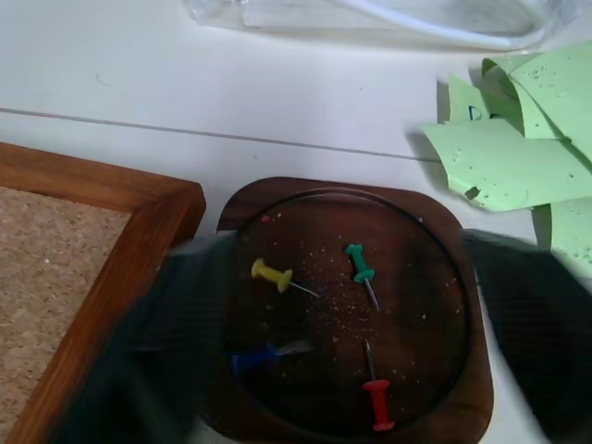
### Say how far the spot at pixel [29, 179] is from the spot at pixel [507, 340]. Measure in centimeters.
Looks like 16.8 centimeters.

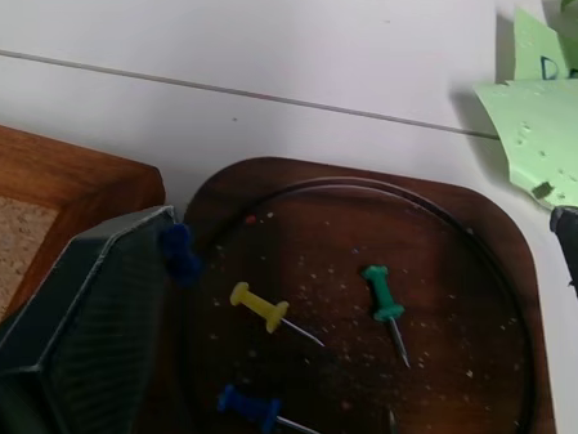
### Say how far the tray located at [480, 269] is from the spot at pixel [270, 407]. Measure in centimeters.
Looks like 6.7 centimeters.

